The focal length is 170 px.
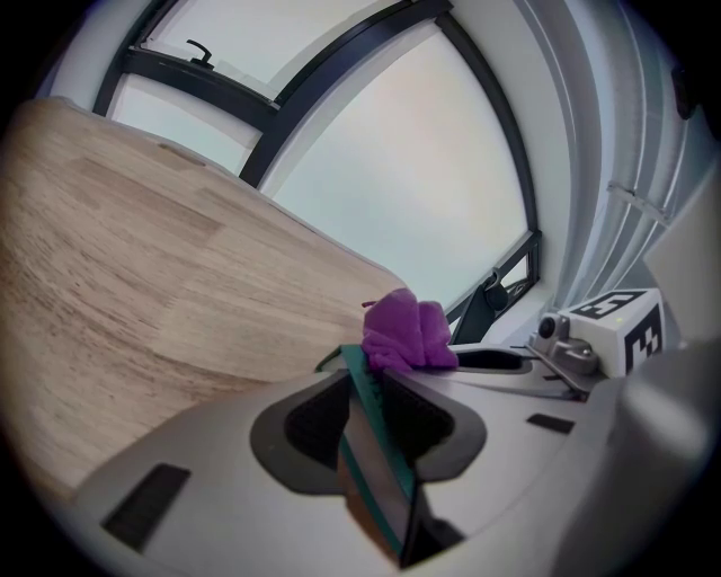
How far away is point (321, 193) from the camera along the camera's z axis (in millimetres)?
655

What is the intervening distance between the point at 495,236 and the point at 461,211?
43.3 cm

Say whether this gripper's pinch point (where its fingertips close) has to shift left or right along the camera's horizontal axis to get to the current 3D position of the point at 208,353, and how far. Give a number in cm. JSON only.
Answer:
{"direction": "left", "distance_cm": 10.2}

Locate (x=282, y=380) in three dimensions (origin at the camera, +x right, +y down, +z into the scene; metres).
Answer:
(-0.056, 0.065, 0.105)

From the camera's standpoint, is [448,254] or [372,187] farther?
[448,254]

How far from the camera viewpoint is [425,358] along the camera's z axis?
0.106m

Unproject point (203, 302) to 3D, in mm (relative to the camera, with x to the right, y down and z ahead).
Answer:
(-115, 10, 97)

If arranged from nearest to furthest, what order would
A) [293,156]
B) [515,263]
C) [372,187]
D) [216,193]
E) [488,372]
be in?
[488,372]
[216,193]
[293,156]
[372,187]
[515,263]

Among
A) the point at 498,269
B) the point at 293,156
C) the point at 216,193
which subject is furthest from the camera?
the point at 498,269

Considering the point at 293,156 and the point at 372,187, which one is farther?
the point at 372,187

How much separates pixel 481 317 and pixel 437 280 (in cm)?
44.2

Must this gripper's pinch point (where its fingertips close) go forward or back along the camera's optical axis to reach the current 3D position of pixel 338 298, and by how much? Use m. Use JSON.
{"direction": "forward", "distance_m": 0.120}

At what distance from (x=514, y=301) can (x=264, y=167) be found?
8.037ft

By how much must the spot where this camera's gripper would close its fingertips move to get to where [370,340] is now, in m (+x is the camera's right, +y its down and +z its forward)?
(-0.002, -0.016, 0.008)

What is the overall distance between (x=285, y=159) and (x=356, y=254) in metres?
0.508

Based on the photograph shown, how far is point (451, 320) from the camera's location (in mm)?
1393

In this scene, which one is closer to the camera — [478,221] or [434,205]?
[434,205]

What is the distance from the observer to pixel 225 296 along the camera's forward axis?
4.49 inches

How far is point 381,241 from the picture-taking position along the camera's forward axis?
87.3 centimetres

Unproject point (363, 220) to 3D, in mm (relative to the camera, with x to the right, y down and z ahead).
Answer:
(9, -327, 776)

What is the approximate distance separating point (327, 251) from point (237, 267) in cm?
18.9

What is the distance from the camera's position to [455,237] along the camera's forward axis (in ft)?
3.117

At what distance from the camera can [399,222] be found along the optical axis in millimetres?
821

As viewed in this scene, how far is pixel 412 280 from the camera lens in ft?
3.635

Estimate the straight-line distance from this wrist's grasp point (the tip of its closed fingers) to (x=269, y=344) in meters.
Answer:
0.079

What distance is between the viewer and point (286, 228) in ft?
0.869

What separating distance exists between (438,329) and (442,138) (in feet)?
2.943
